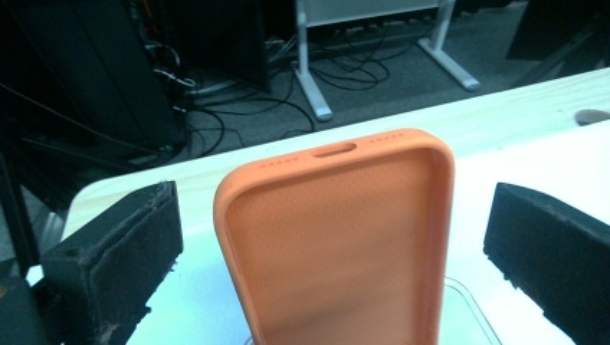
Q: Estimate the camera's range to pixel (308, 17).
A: 138.4 cm
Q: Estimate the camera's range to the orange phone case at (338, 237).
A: 10.3 cm
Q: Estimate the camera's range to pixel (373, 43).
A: 178.7 cm
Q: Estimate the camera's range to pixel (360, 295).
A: 11.8 cm
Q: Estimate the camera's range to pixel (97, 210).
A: 28.8 cm
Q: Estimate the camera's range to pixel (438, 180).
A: 9.7 cm
